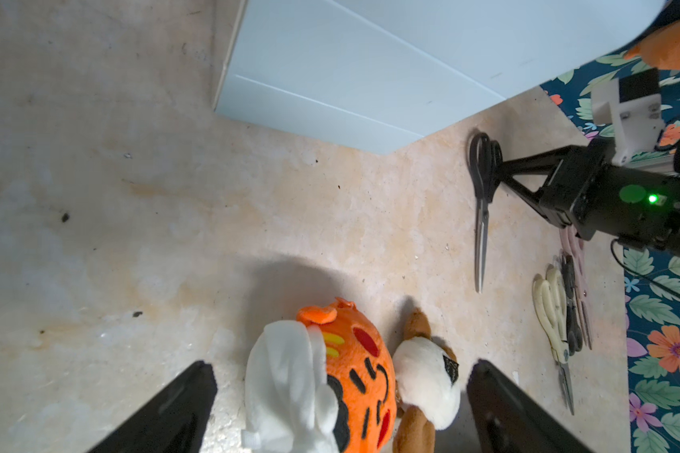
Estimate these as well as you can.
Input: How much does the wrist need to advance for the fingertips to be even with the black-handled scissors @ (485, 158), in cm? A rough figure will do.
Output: Approximately 24 cm.
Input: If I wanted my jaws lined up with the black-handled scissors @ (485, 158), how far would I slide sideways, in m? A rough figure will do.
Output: About 0.16 m right, I think.
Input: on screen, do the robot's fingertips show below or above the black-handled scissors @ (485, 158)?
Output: In the frame, the robot's fingertips are below the black-handled scissors @ (485, 158).
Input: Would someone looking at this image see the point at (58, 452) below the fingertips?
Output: Yes.
